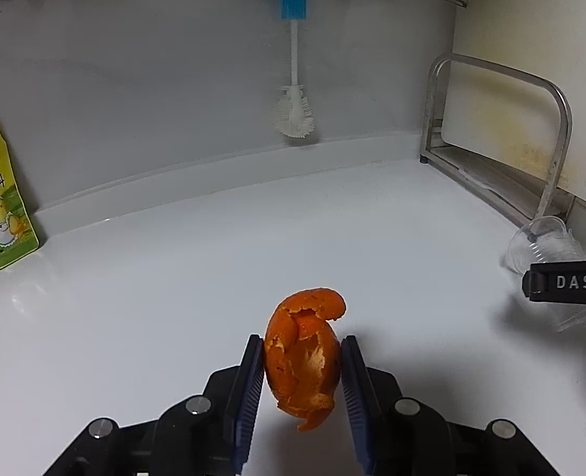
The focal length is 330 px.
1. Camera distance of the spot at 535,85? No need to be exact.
About 236 millimetres.
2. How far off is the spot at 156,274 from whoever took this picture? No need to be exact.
About 271 millimetres.
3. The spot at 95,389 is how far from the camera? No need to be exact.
About 175 millimetres.
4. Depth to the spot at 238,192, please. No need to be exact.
About 388 millimetres.
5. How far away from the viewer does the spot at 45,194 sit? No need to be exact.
About 319 millimetres.
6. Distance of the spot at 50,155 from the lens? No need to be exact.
About 298 millimetres.
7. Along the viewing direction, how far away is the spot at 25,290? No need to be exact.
About 257 millimetres.
